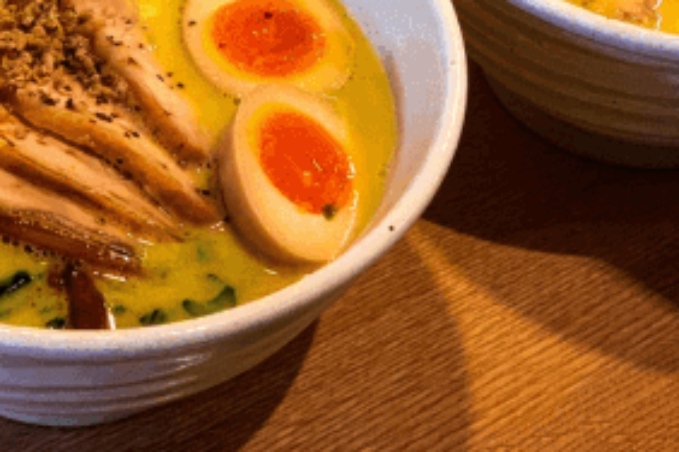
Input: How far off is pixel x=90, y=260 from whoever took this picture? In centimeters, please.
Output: 59.9
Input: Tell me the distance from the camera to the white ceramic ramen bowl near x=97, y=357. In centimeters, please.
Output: 53.4
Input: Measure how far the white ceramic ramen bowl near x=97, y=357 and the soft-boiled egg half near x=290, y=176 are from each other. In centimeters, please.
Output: 10.1
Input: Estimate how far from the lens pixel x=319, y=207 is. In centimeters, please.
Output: 61.2
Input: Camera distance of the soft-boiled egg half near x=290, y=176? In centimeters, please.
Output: 61.7
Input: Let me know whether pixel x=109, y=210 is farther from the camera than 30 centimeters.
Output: yes
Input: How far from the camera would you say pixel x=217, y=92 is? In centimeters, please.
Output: 65.6
